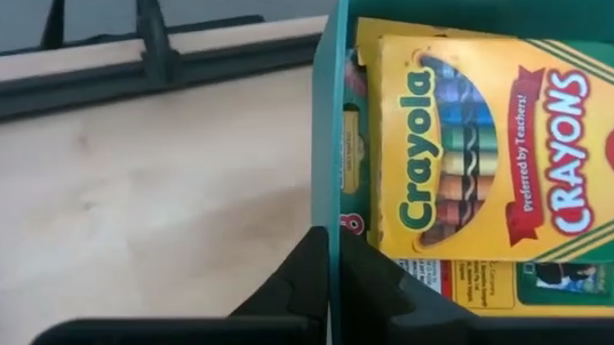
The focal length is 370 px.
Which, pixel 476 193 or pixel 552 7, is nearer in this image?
pixel 476 193

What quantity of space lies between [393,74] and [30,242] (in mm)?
229

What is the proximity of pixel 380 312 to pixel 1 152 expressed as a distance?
0.261 m

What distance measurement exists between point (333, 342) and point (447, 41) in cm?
10.4

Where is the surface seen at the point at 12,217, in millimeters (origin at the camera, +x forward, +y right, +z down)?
(216, -178, 27)

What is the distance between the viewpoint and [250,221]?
0.269 meters

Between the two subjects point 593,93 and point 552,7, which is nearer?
point 593,93

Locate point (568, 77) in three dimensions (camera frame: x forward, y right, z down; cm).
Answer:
(13.0, 9.0, -3.3)

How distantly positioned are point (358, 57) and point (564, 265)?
10.5 cm

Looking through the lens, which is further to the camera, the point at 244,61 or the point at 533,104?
the point at 244,61

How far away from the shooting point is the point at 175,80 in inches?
10.21

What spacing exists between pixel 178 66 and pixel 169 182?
82mm

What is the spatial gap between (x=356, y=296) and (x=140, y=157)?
0.220 metres

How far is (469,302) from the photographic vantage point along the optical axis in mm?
126

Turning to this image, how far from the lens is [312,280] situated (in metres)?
0.071

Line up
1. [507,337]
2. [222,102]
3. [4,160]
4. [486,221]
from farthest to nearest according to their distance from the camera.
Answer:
[222,102] > [4,160] > [486,221] > [507,337]

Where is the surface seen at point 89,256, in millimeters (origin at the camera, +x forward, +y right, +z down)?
(226, -136, 53)

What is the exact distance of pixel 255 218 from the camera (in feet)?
0.888

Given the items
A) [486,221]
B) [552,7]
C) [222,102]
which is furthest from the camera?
[222,102]

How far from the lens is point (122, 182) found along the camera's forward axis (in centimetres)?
24.4

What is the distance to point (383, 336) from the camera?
0.197 ft

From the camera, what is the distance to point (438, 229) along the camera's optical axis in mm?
119

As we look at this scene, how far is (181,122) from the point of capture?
0.268 metres
